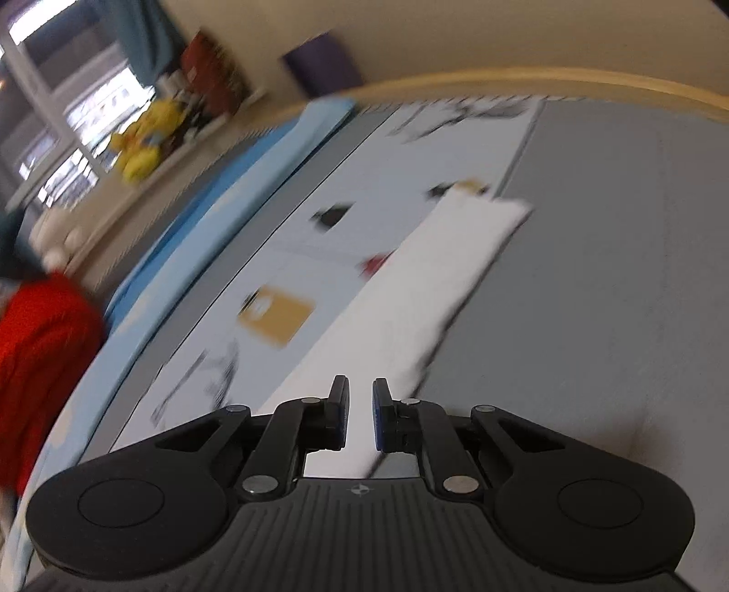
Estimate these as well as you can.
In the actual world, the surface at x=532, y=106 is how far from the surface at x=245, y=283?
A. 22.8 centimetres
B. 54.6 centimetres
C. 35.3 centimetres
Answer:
B
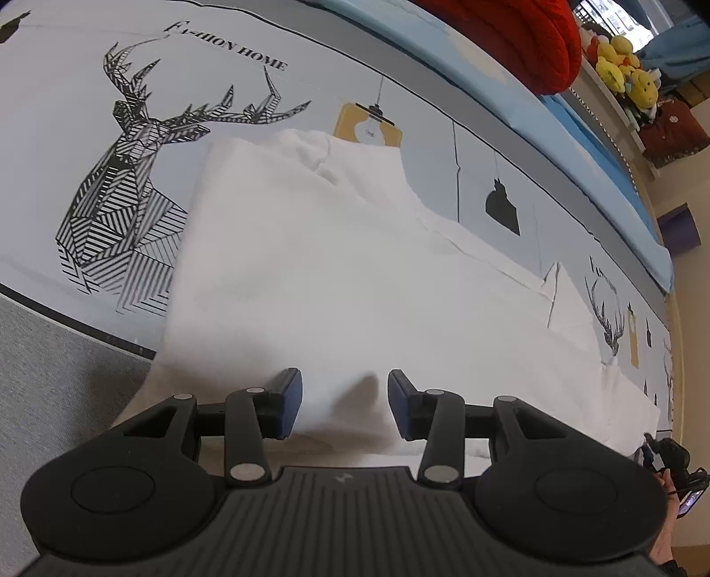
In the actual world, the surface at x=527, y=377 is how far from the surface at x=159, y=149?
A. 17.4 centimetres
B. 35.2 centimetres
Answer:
B
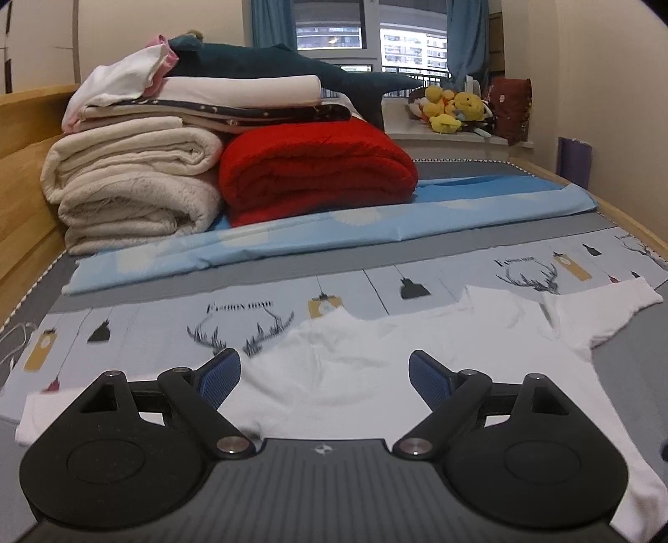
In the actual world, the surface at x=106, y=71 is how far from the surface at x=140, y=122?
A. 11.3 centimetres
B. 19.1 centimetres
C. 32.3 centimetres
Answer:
C
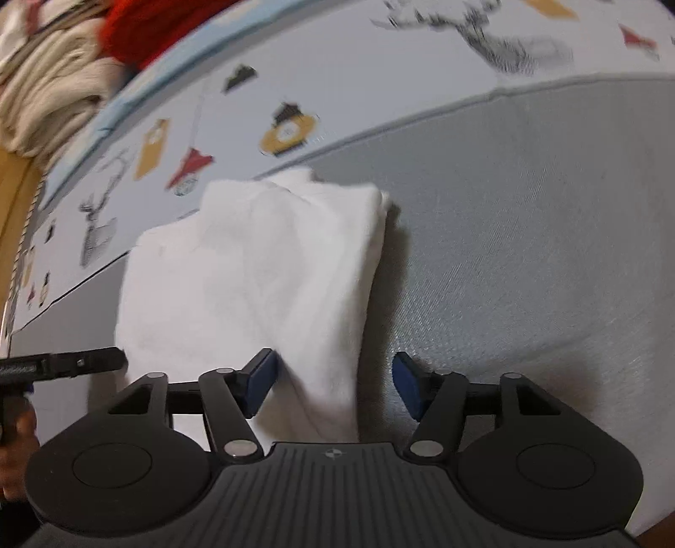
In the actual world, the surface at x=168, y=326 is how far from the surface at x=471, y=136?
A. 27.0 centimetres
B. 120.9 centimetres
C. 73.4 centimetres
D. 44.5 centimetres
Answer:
A
